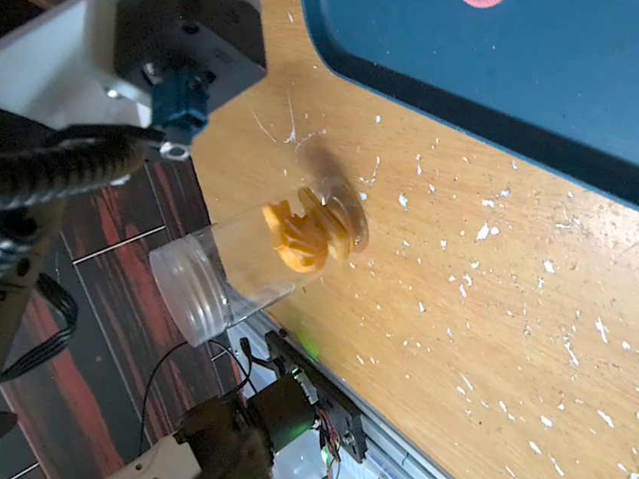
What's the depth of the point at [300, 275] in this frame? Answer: 16in
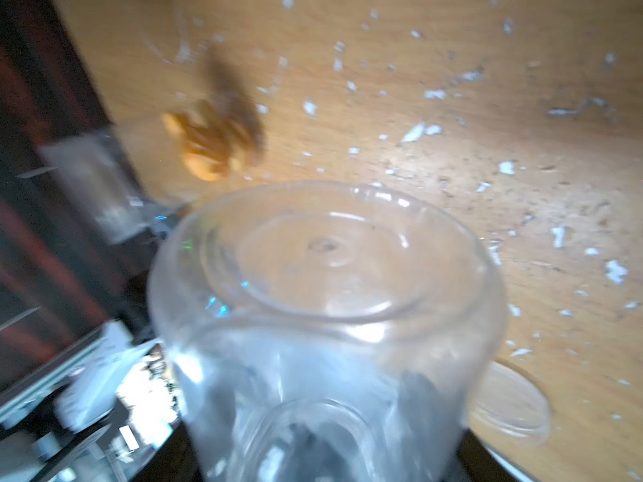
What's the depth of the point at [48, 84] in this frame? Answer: 17in
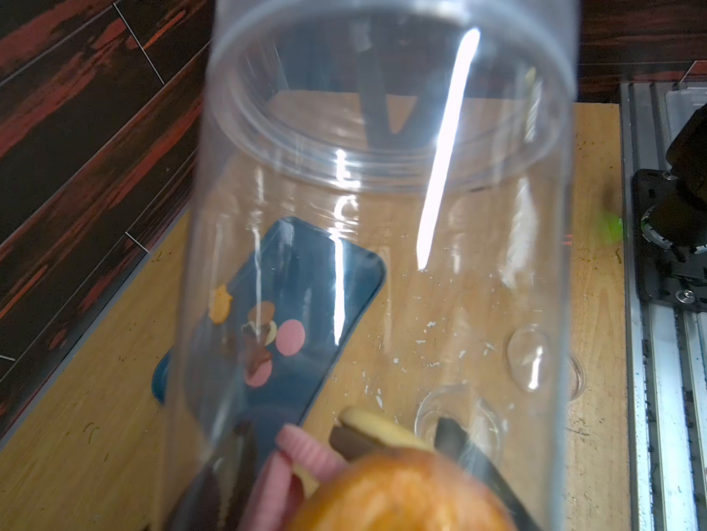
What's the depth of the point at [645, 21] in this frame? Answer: 19in
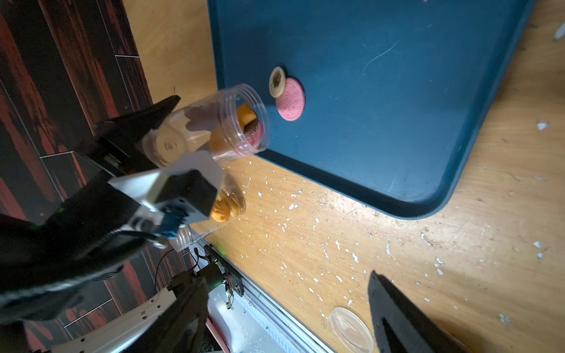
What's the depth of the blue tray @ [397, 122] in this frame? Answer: 6in
